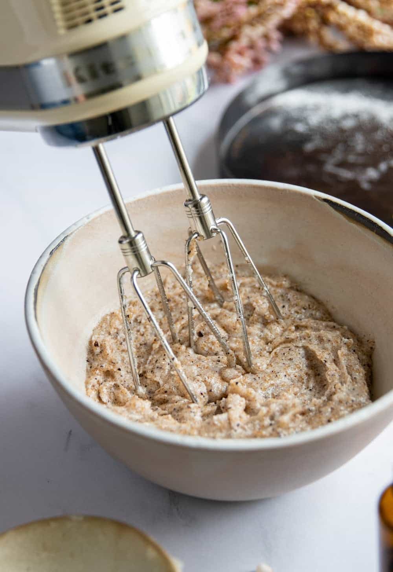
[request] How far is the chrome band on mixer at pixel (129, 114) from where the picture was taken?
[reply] 47.5 centimetres
